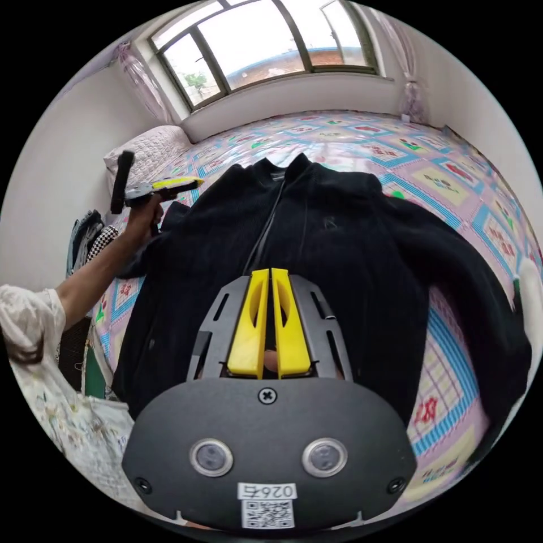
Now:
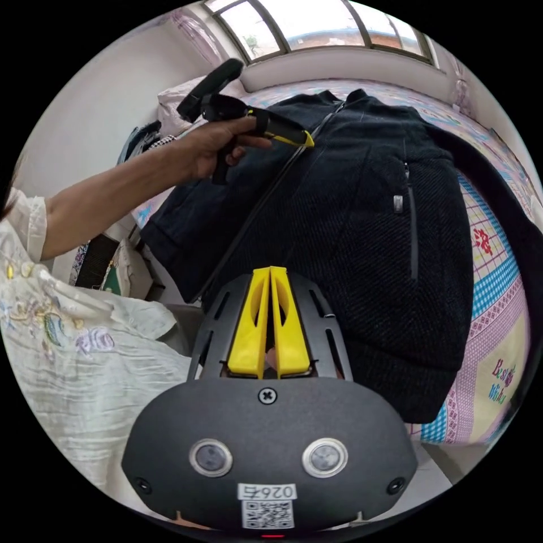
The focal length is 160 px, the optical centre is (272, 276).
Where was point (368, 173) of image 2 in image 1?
hidden
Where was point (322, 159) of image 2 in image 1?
hidden
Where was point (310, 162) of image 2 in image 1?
hidden
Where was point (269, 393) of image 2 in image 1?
on the gripper
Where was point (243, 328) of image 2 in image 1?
moved
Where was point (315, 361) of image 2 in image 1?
on the gripper
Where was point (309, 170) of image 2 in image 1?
hidden
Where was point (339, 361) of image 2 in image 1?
on the gripper
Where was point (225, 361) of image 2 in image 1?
on the gripper
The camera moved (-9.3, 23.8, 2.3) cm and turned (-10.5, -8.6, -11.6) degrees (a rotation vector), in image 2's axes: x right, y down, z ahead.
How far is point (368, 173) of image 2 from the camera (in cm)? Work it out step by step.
In image 1: hidden, so can't triangulate
Estimated depth ≈ 15.1 cm
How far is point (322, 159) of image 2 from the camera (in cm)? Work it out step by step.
In image 1: hidden, so can't triangulate
Estimated depth ≈ 18.8 cm
